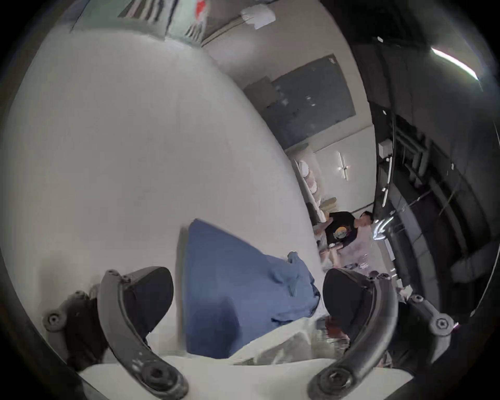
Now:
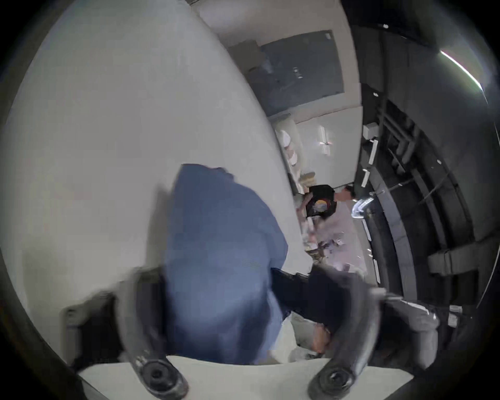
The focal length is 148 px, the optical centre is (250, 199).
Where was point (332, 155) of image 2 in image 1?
[351, 179]
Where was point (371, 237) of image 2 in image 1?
[395, 256]
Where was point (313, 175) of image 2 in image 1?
[334, 201]
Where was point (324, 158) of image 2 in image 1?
[344, 183]
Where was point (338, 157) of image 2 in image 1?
[357, 180]
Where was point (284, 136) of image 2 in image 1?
[303, 166]
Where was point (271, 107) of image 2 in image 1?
[289, 138]
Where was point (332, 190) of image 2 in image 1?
[352, 216]
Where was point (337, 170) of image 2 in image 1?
[357, 193]
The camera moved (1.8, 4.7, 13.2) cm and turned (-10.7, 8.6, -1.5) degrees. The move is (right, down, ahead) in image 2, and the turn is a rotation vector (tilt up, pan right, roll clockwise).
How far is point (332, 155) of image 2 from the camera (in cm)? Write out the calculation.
Match in image 1: (351, 179)
Lens distortion: too large to triangulate
Estimated depth ≈ 387.7 cm
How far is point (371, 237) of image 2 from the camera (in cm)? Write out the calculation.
Match in image 1: (395, 256)
Lens distortion: too large to triangulate
Estimated depth ≈ 390.7 cm
